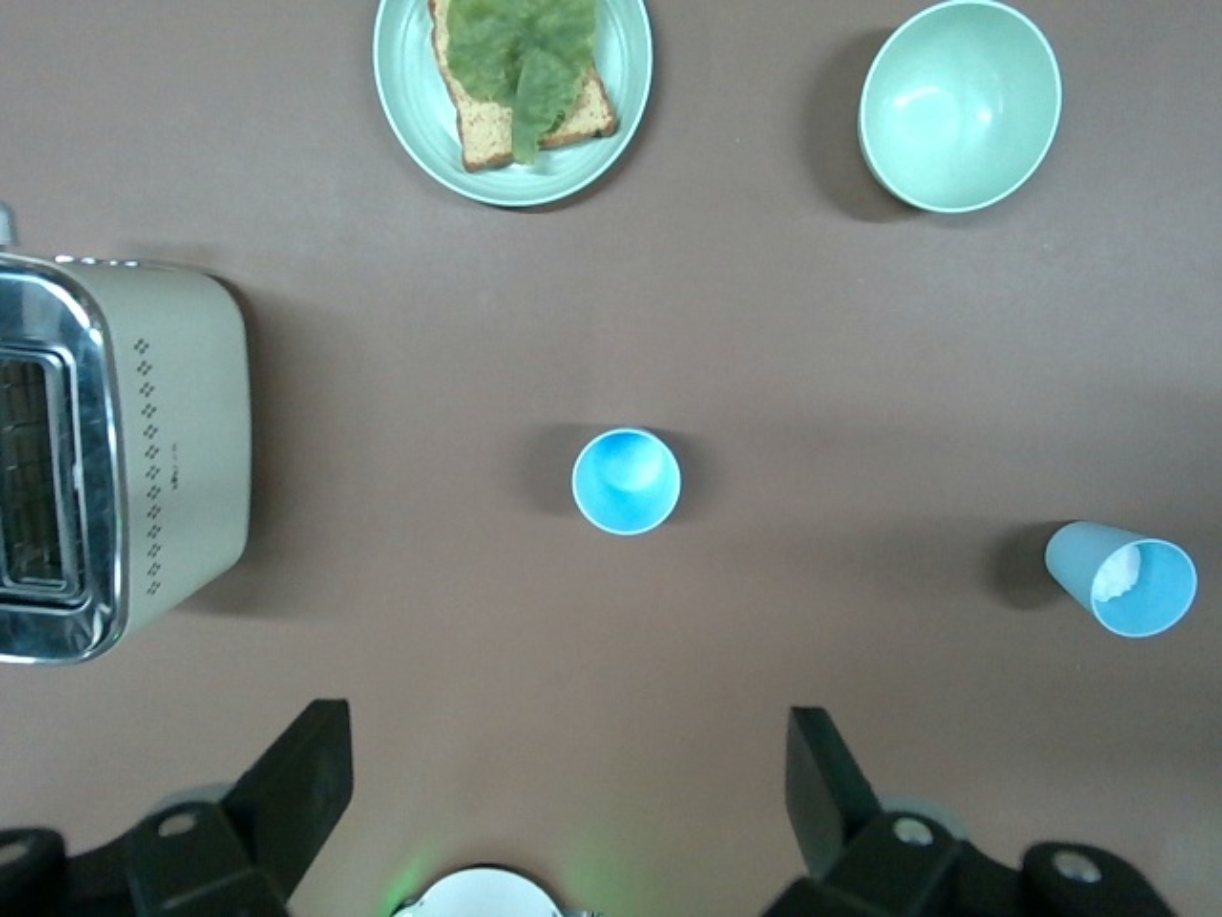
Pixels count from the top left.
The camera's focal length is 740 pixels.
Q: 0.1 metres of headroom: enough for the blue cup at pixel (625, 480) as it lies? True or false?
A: True
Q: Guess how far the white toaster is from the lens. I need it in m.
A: 0.439 metres or so.
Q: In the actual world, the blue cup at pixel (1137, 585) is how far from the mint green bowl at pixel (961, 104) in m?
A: It's about 0.398 metres.
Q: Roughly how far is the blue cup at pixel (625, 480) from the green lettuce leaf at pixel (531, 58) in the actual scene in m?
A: About 0.318 metres apart.
